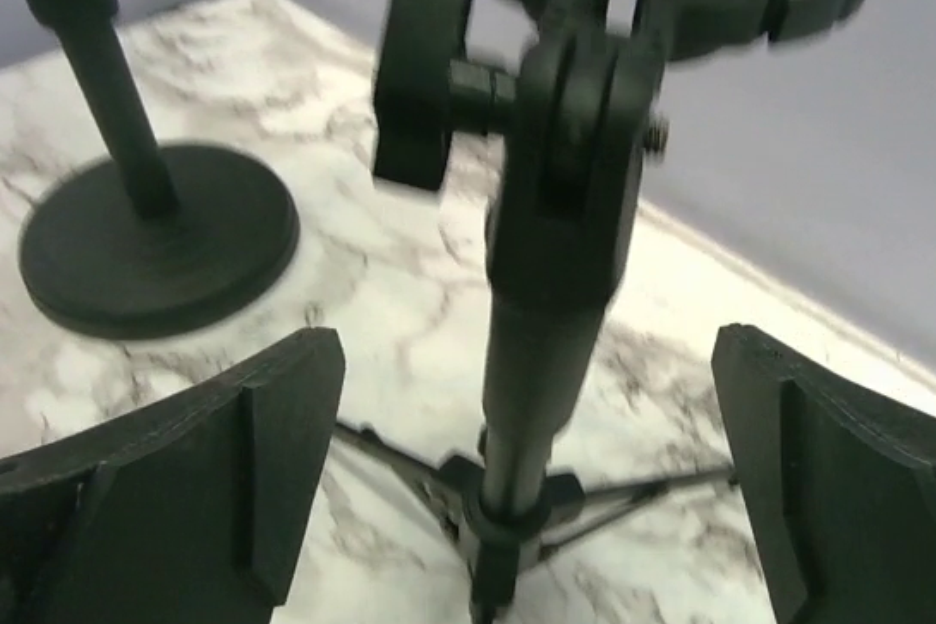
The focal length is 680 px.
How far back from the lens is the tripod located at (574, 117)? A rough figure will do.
Around 8 cm
